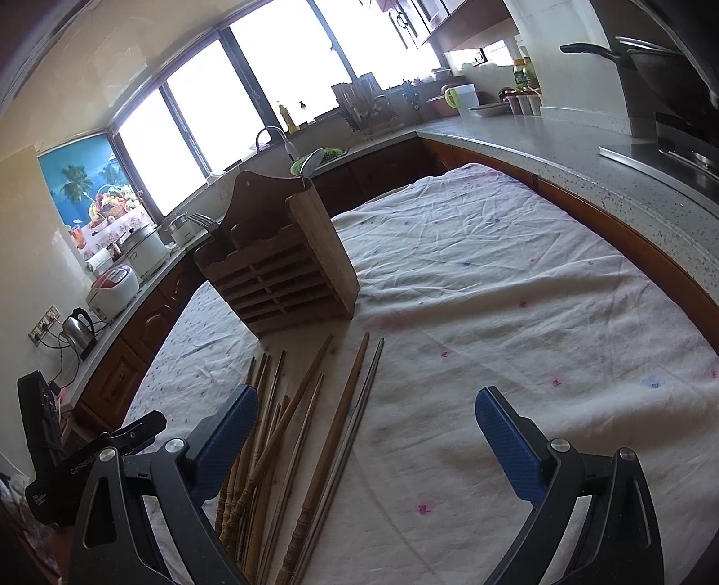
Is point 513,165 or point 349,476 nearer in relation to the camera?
point 349,476

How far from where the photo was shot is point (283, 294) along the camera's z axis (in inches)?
11.13

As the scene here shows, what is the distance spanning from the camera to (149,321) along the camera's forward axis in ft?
3.320

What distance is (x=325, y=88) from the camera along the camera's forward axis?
1.434 meters

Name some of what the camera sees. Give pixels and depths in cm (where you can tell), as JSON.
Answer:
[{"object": "chopsticks", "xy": [301, 436], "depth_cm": 19.8}, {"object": "kettle", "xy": [79, 329]}, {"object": "grey counter", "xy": [562, 149], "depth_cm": 30.6}, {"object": "holder", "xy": [283, 266], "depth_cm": 26.0}]

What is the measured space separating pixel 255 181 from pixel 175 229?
5.708ft

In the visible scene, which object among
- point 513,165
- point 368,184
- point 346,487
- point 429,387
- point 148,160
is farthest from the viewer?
point 148,160

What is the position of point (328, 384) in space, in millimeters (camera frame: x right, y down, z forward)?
(-32, 65, 234)

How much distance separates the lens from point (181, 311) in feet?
4.029

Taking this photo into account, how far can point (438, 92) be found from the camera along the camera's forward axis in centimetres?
127.4

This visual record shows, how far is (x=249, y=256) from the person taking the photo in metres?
0.255

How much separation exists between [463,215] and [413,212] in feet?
0.315

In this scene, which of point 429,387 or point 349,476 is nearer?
point 349,476

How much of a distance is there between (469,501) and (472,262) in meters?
0.228

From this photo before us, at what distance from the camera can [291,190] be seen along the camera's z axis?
0.265 metres

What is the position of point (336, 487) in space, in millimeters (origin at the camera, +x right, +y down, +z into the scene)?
(-19, 119, 157)

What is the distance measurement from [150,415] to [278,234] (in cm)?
19.6

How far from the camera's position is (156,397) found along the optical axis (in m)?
0.339
